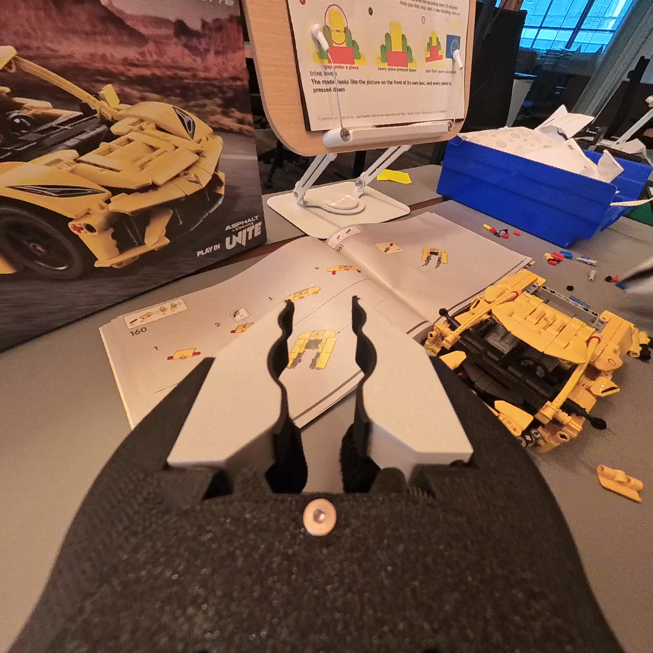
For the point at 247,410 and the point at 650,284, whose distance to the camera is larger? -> point at 650,284
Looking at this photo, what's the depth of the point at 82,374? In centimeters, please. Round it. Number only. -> 22
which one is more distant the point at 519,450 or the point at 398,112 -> point at 398,112
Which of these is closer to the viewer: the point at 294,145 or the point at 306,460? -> point at 306,460
